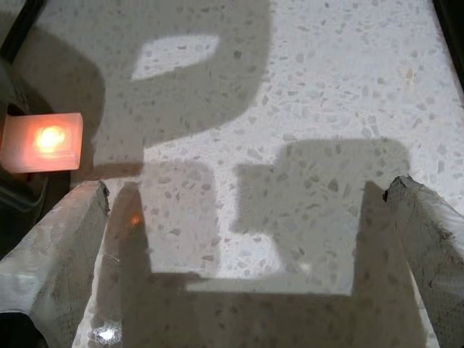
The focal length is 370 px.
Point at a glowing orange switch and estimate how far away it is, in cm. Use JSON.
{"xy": [42, 137], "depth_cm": 11.4}
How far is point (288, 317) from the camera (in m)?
0.129
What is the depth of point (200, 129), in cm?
15.4
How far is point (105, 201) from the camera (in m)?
0.127
